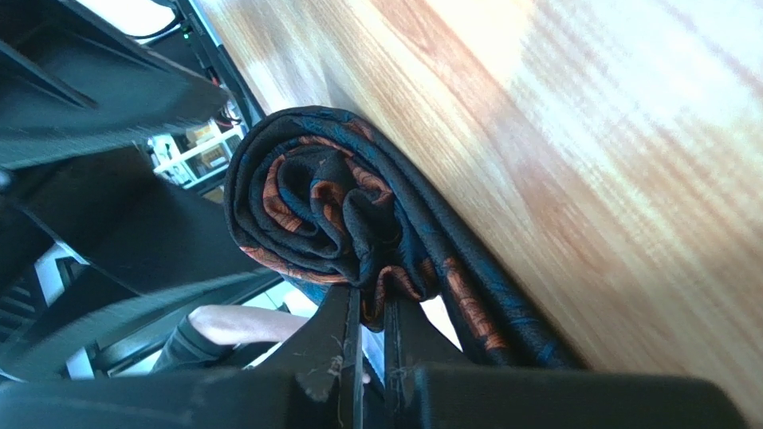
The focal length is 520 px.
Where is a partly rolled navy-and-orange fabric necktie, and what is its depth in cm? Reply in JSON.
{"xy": [309, 203], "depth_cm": 13.8}
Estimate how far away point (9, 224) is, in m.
0.20
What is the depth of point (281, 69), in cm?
22.0
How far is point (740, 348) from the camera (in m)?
0.05
